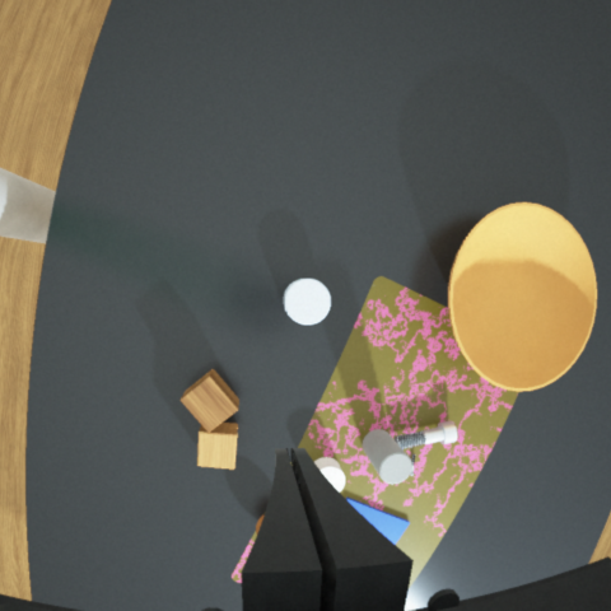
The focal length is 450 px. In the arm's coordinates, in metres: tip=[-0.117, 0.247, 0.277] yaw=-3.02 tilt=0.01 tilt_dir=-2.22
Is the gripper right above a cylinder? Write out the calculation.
Cylinder: pixel (307, 301)
Where the gripper would land: (265, 337)
Error right in the image ~ 0.040 m
Error up in the image ~ 0.036 m
Image right, in the arm's axes = (cos(yaw), sin(yaw)) = (cos(-3.02), sin(-3.02)) = (-0.993, -0.121)
Image up, in the arm's axes = (-sin(yaw), cos(yaw)) = (0.121, -0.993)
Move = error right * image right + error up * image up = 0.040 * (-0.993, -0.121) + 0.036 * (0.121, -0.993) = (-0.035, -0.041) m
Target = tip + move = (-0.117, 0.247) + (-0.035, -0.041) = (-0.152, 0.206) m
Distance to move = sqrt((-0.035)**2 + (-0.041)**2) = 0.054 m
Lined up (within 0.02 m)? 0.054 >= 0.02, so no
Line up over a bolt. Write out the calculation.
Bolt: pixel (429, 435)
Where the gripper would land: (265, 337)
Error right in the image ~ 0.174 m
Error up in the image ~ -0.110 m
Image right, in the arm's axes = (cos(yaw), sin(yaw)) = (cos(-3.02), sin(-3.02)) = (-0.993, -0.121)
Image up, in the arm's axes = (-sin(yaw), cos(yaw)) = (0.121, -0.993)
Move = error right * image right + error up * image up = 0.174 * (-0.993, -0.121) + (-0.110) * (0.121, -0.993) = (-0.186, 0.088) m
Target = tip + move = (-0.117, 0.247) + (-0.186, 0.088) = (-0.303, 0.335) m
Distance to move = sqrt((-0.186)**2 + 0.088**2) = 0.206 m
Lined up before moving (within 0.02 m)? 0.206 >= 0.02, so no
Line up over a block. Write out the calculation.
Block: pixel (210, 400)
Where the gripper would land: (265, 337)
Error right in the image ~ -0.054 m
Error up in the image ~ -0.056 m
Image right, in the arm's axes = (cos(yaw), sin(yaw)) = (cos(-3.02), sin(-3.02)) = (-0.993, -0.121)
Image up, in the arm's axes = (-sin(yaw), cos(yaw)) = (0.121, -0.993)
Move = error right * image right + error up * image up = -0.054 * (-0.993, -0.121) + (-0.056) * (0.121, -0.993) = (0.047, 0.062) m
Target = tip + move = (-0.117, 0.247) + (0.047, 0.062) = (-0.070, 0.309) m
Distance to move = sqrt(0.047**2 + 0.062**2) = 0.078 m
Lined up before moving (within 0.02 m)? 0.078 >= 0.02, so no
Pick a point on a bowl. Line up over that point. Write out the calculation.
Bowl: pixel (522, 297)
Where the gripper would land: (265, 337)
Error right in the image ~ 0.295 m
Error up in the image ~ 0.038 m
Image right, in the arm's axes = (cos(yaw), sin(yaw)) = (cos(-3.02), sin(-3.02)) = (-0.993, -0.121)
Image up, in the arm's axes = (-sin(yaw), cos(yaw)) = (0.121, -0.993)
Move = error right * image right + error up * image up = 0.295 * (-0.993, -0.121) + 0.038 * (0.121, -0.993) = (-0.288, -0.073) m
Target = tip + move = (-0.117, 0.247) + (-0.288, -0.073) = (-0.405, 0.174) m
Distance to move = sqrt((-0.288)**2 + (-0.073)**2) = 0.297 m
Lined up before moving (within 0.02 m)? 0.297 >= 0.02, so no
